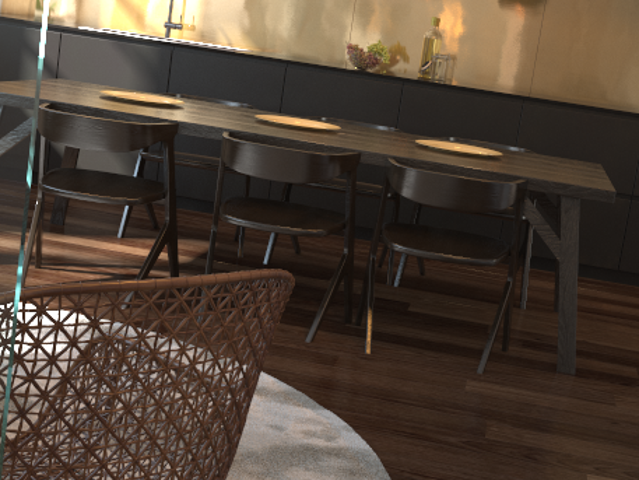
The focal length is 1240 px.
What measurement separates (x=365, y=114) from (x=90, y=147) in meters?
2.43

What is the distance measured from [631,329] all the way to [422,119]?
172 cm

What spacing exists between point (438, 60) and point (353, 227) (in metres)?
2.51

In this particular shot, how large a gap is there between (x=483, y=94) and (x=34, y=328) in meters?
4.98

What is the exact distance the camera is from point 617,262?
6404 millimetres

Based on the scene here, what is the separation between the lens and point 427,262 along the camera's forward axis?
20.5 feet

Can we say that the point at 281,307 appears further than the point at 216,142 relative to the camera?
No

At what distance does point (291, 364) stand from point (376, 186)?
6.30ft

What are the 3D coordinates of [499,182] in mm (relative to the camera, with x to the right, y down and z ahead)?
(607, -192, 4150)

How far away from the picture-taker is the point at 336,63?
7.10 meters

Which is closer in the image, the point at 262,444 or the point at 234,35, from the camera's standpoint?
the point at 262,444

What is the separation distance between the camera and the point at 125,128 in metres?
4.34

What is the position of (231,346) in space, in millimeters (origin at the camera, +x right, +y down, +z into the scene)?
(-139, 168, 1948)

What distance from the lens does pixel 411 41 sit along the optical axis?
23.4 feet

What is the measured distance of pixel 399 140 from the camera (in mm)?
5094

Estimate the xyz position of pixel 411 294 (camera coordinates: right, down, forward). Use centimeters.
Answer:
(41, 24, 542)

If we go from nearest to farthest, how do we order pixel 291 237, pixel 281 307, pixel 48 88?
1. pixel 281 307
2. pixel 48 88
3. pixel 291 237

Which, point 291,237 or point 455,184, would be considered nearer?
point 455,184

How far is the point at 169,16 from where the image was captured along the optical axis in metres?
7.20

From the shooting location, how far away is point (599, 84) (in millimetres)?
6973

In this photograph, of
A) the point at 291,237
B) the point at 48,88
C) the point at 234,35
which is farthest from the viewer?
the point at 234,35

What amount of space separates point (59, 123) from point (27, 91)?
3.52 m

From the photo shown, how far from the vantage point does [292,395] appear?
12.1 feet
